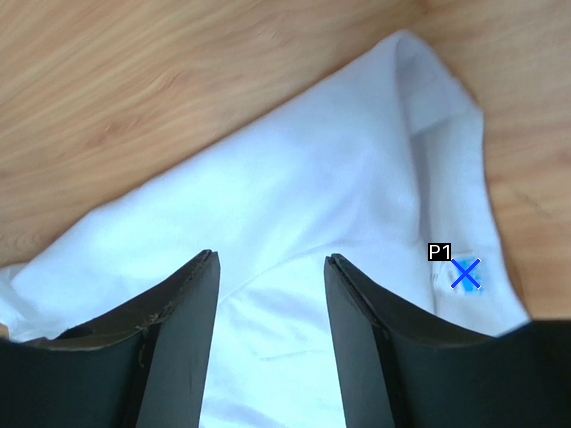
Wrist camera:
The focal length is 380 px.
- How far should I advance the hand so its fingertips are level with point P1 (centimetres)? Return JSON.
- {"result_cm": 2}
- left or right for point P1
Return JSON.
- {"result": "right"}
